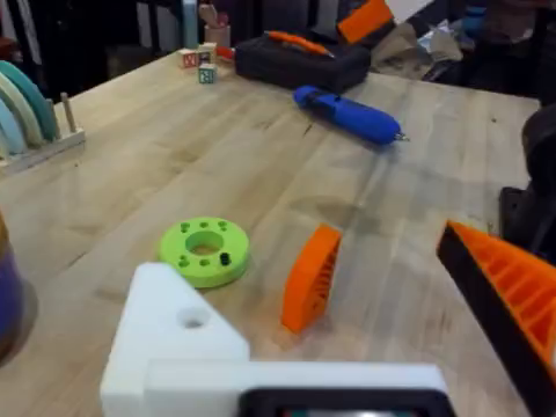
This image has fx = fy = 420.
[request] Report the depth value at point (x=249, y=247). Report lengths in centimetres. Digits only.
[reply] 41.3
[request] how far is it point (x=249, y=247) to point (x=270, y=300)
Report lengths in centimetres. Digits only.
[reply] 5.9
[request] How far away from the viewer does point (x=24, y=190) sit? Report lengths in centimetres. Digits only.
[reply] 49.2
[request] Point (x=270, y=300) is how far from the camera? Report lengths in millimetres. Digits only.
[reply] 382
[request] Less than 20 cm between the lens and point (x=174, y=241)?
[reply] No.
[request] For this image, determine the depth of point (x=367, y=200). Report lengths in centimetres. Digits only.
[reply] 52.7
